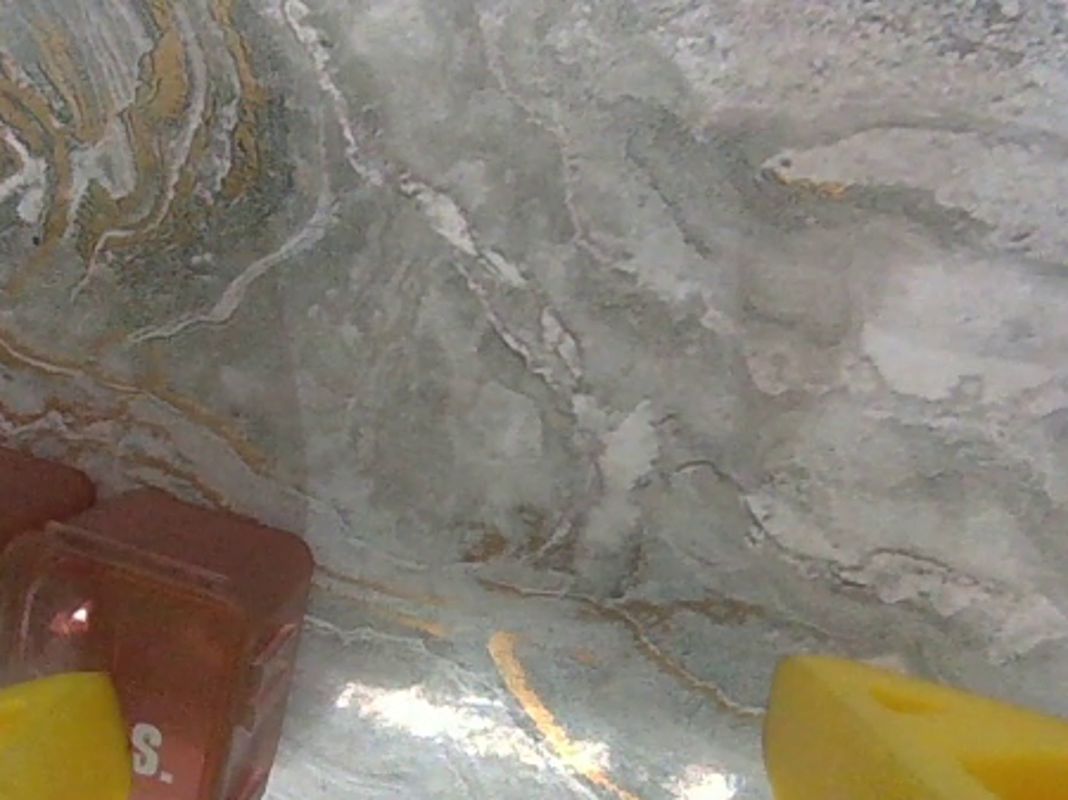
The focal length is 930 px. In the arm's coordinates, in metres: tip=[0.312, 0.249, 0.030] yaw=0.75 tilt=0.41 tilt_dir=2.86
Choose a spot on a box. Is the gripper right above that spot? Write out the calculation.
Box: pixel (169, 594)
Spot straight below the gripper: (471, 647)
Error right in the image ≈ -0.026 m
Error up in the image ≈ 0.013 m
Image right, in the arm's axes = (cos(yaw), sin(yaw)) = (cos(0.75), sin(0.75)) = (0.732, 0.682)
Image up, in the arm's axes = (-sin(yaw), cos(yaw)) = (-0.682, 0.732)
Move = error right × image right + error up × image up = -0.026 × (0.732, 0.682) + 0.013 × (-0.682, 0.732) = (-0.028, -0.008) m
New position = tip + move = (0.312, 0.249) + (-0.028, -0.008) = (0.284, 0.241) m
Distance to move = √((-0.028)² + (-0.008)²) = 0.029 m
Lined up (within 0.02 m)? 0.029 ≥ 0.02, so no
